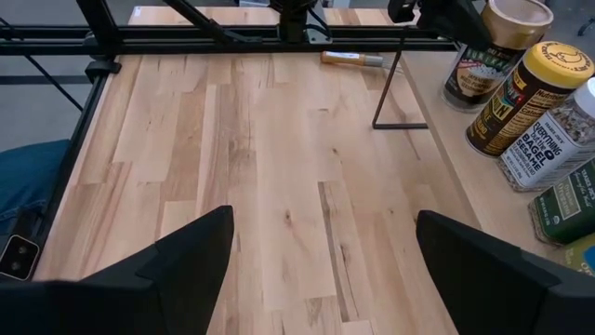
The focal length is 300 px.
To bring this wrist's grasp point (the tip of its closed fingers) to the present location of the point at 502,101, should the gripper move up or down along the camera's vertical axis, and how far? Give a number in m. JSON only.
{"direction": "up", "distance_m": 0.083}

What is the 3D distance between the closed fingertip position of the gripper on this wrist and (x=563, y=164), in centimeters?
25.9

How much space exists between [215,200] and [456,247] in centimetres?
38.6

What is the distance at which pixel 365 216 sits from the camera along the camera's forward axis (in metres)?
0.436

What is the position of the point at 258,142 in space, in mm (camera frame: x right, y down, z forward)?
(-65, -45, 499)

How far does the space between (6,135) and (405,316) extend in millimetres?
1824

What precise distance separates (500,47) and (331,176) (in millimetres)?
265

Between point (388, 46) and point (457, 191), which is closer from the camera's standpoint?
point (457, 191)

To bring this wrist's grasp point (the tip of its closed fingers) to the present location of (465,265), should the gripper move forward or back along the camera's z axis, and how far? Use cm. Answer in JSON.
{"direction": "back", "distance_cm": 2.9}

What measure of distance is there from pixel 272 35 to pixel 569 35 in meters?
2.747

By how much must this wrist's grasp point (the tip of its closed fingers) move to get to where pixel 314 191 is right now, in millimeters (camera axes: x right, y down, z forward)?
(14, 13, 345)

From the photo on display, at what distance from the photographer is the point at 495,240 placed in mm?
81

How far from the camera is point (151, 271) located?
0.061 meters

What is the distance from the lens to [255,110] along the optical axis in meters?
0.541

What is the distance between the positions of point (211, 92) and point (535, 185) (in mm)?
501

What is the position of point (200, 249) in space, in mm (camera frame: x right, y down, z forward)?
(-25, 20, 77)

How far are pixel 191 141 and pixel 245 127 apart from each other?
9.1cm

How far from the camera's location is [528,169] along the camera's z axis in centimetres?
27.8

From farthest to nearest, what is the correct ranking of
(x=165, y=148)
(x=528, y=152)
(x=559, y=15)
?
(x=559, y=15), (x=165, y=148), (x=528, y=152)

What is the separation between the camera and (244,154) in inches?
19.04

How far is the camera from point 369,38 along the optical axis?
26.61 inches

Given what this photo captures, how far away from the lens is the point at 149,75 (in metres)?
0.575

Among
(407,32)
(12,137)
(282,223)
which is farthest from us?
(12,137)

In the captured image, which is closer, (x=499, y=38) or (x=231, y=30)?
(x=499, y=38)

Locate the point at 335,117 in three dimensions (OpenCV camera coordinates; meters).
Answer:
(0.066, -0.095, 0.544)

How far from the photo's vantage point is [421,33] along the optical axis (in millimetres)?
687

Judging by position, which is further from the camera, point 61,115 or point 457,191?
point 61,115
